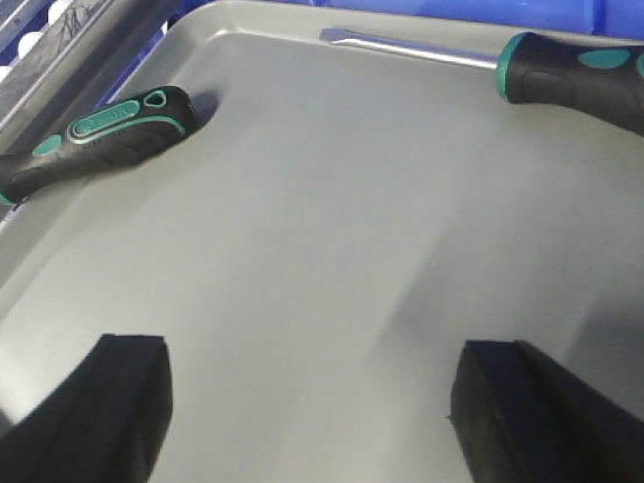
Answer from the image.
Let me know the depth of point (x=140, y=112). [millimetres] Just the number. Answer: 275
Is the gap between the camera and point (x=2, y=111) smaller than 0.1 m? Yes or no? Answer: no
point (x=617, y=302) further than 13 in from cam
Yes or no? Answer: no
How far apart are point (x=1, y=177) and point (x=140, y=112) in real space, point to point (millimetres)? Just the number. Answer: 76
